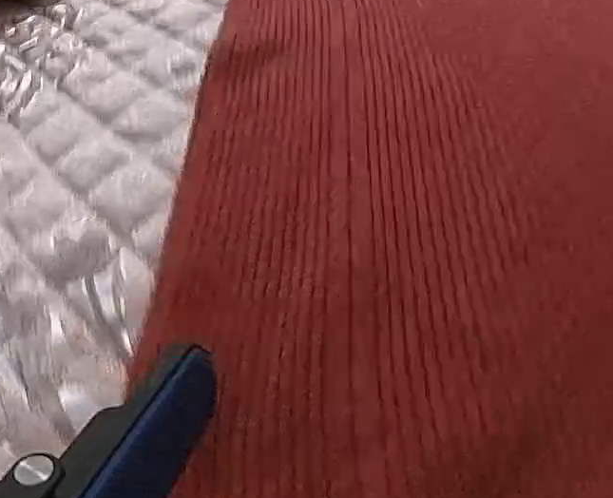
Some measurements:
### What's the distance between the spot located at 509,110 and the point at 257,258?
Close to 0.103 metres.

### please estimate depth for the spot located at 509,110
Its depth is about 0.193 metres.

### what depth is the point at 18,374 at
The point at 18,374 sits about 0.166 metres away.

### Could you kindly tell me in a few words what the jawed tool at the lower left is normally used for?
Gripping and picking up objects

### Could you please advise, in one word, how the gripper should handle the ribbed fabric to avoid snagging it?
Gently

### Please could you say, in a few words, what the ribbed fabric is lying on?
A shiny quilted cover

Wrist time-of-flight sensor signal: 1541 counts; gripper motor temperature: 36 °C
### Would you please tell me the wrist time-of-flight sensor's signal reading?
The wrist time-of-flight sensor's signal reading is 1541 counts.

### distance from camera to the point at 511,283?
0.151 metres.

